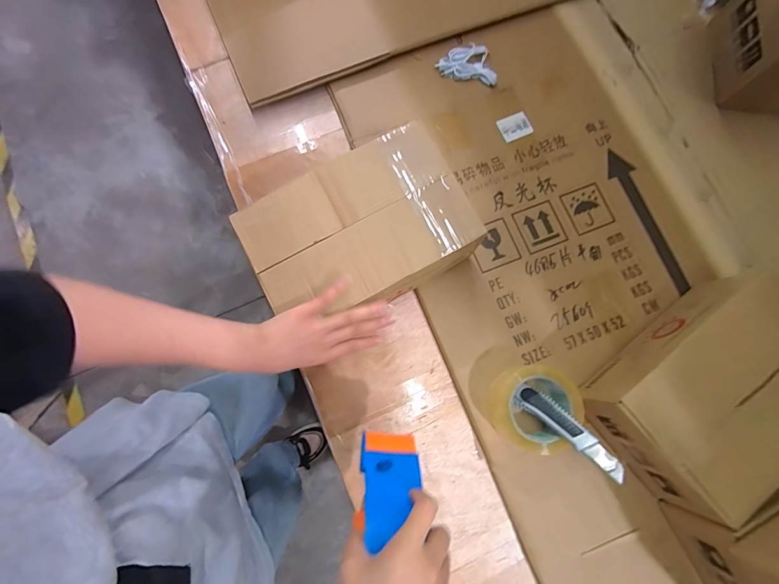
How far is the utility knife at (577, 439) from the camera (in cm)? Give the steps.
Opposite edges: (516, 389), (625, 473)
Actual size across the line of sight: about 16.7 cm
Size in pixels = sqrt((625 - 516)^2 + (473 - 389)^2) = 138 px
Focal length: about 380 px
Distance = focal length * actual size / size in pixels = 380 * 16.7 / 138 = 46.0 cm
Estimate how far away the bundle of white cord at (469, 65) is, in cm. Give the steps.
Opposite edges: (434, 65), (497, 76)
Actual size across the line of sight: about 10.5 cm
Size in pixels = sqrt((497 - 434)^2 + (76 - 65)^2) = 64 px
Distance = focal length * actual size / size in pixels = 380 * 10.5 / 64 = 62.3 cm
